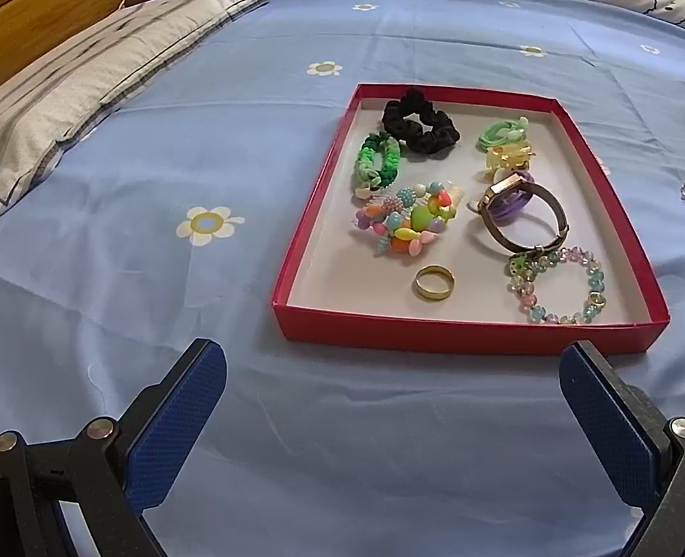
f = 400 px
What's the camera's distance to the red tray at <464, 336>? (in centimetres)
18.2 centimetres
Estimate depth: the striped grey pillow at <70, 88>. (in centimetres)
40.2 centimetres
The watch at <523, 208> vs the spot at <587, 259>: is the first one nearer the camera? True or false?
False
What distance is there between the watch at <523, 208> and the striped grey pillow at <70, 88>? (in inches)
22.1 inches
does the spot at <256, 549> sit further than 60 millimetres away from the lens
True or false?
True
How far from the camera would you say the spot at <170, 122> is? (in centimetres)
40.2 centimetres
